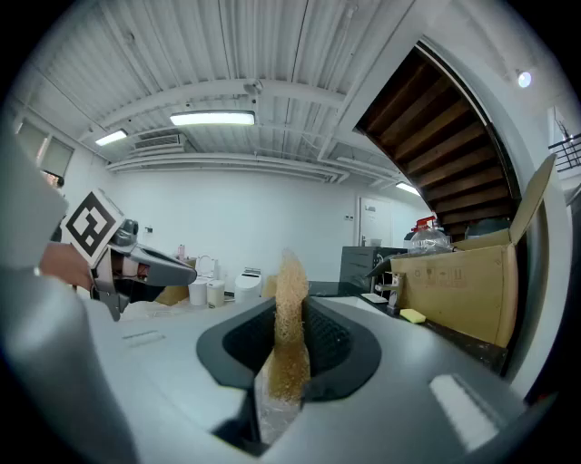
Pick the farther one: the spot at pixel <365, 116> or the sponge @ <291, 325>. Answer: the spot at pixel <365, 116>
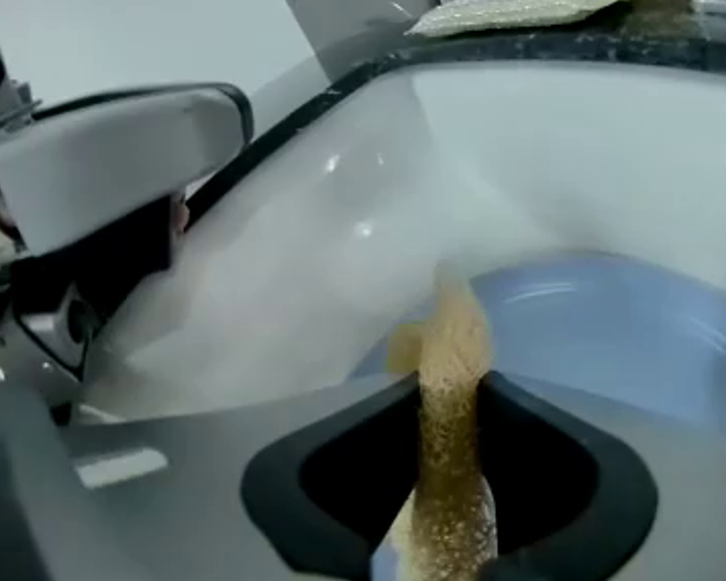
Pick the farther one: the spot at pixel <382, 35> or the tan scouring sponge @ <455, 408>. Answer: the spot at pixel <382, 35>
